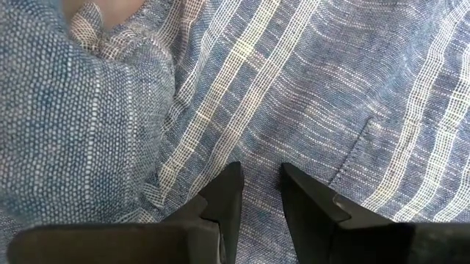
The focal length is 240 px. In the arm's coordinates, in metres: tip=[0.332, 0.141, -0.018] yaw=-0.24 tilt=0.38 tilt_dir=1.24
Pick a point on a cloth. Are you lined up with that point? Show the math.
Cloth: pixel (262, 183)
Spot straight below the gripper: (259, 175)
Offset right in the picture ≈ 0.002 m
Offset up in the picture ≈ -0.003 m
Picture right, in the arm's axes = (cos(yaw), sin(yaw)) = (cos(-0.24), sin(-0.24)) = (0.971, -0.238)
Picture up, in the arm's axes = (-sin(yaw), cos(yaw)) = (0.238, 0.971)
Move = offset right × picture right + offset up × picture up = 0.002 × (0.971, -0.238) + (-0.003) × (0.238, 0.971) = (0.001, -0.003) m
New position = tip + move = (0.332, 0.141) + (0.001, -0.003) = (0.333, 0.138) m
Length of the move = √(0.001² + (-0.003)²) = 0.003 m
Lined up (within 0.02 m)? 0.003 < 0.02, so yes
